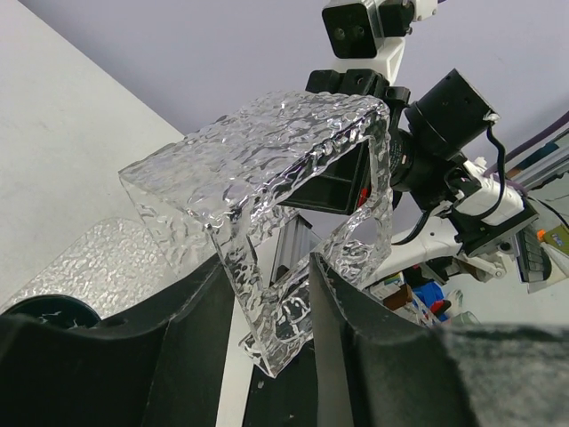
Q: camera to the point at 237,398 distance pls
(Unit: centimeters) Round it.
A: about 48 cm
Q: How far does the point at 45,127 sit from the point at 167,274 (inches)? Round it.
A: about 11 in
